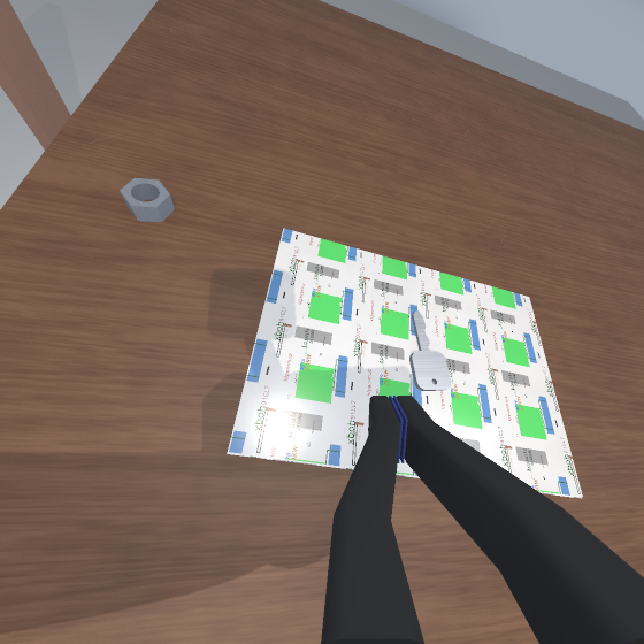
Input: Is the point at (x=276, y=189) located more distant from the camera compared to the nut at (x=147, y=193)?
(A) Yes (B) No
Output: A
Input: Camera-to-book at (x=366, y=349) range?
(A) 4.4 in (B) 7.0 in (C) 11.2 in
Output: B
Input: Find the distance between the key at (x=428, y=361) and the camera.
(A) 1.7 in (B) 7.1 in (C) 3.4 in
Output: B
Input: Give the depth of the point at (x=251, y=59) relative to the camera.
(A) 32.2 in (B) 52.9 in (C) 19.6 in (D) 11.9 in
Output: D
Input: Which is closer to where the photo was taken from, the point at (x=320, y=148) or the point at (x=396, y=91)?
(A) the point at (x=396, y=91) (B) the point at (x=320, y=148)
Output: B
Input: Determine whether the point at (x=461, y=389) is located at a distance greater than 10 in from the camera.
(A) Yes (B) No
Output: B
